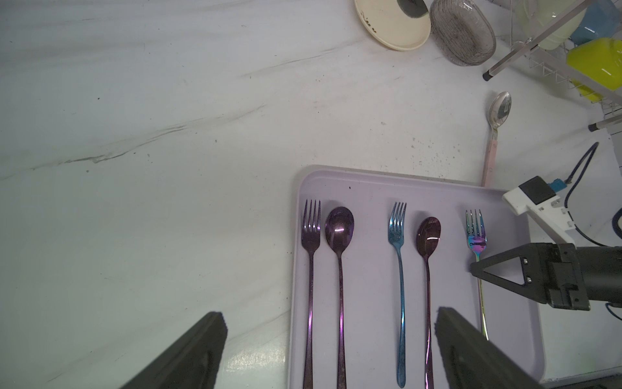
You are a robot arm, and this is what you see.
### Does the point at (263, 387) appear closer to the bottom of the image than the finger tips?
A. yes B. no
A

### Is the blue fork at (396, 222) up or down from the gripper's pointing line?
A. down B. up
A

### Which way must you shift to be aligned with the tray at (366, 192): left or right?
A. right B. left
A

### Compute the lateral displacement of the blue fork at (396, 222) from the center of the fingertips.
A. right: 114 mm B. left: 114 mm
A

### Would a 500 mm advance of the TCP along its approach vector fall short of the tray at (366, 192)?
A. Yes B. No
B

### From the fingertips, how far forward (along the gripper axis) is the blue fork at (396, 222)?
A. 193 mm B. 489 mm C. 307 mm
A

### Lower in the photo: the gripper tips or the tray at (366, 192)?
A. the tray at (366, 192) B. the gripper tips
B

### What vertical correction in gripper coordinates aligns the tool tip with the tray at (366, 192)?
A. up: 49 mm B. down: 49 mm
B

